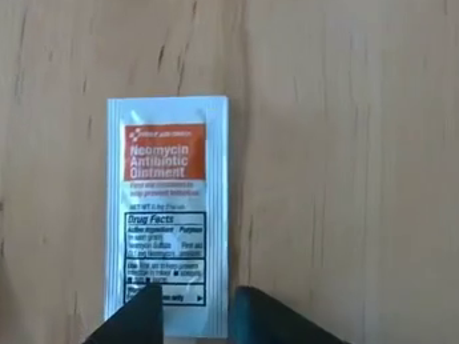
(1) Any idea how wide the orange label is, in mm?
Solution: 14 mm
(2) Depth to the orange label, please.
[1] 112 mm
[2] 53 mm
Solution: 1
(3) What is the maximum extent of the orange label?
[1] 41 mm
[2] 81 mm
[3] 21 mm
Solution: 3
